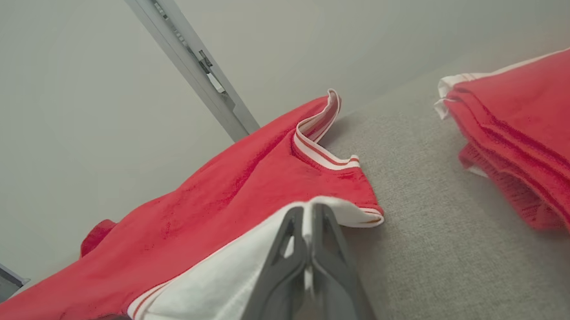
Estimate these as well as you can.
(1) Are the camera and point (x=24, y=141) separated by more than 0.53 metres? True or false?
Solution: true
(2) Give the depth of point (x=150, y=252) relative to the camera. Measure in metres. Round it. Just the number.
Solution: 0.28
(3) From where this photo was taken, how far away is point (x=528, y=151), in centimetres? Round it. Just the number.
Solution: 13
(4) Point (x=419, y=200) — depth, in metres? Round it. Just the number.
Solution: 0.21
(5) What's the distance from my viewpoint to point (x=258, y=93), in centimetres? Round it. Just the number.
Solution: 71
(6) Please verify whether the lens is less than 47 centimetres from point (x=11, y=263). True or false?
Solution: false
